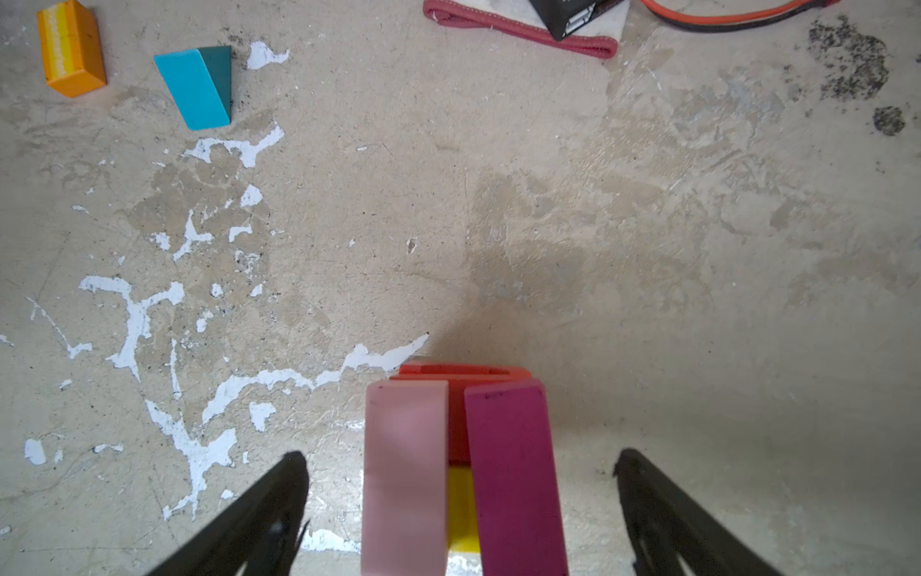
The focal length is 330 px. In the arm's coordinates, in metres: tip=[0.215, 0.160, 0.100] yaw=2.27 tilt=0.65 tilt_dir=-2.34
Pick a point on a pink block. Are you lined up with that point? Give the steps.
Pink block: at (523, 546)
Going straight down, the gripper lands at: (462, 441)
Gap right in the picture ≈ 0.021 m
Gap up in the picture ≈ -0.028 m
Picture right, in the arm's axes = (cos(yaw), sin(yaw)) = (cos(2.27), sin(2.27)) = (-0.644, 0.765)
Picture up, in the arm's axes = (-sin(yaw), cos(yaw)) = (-0.765, -0.644)
Move = gap right × picture right + gap up × picture up = 0.021 × (-0.644, 0.765) + (-0.028) × (-0.765, -0.644) = (0.008, 0.034) m
Goal = tip + move = (0.215, 0.160) + (0.008, 0.034) = (0.223, 0.194) m
Distance to move = √(0.008² + 0.034²) = 0.035 m
Lined up (within 0.02 m)? 0.035 ≥ 0.02, so no
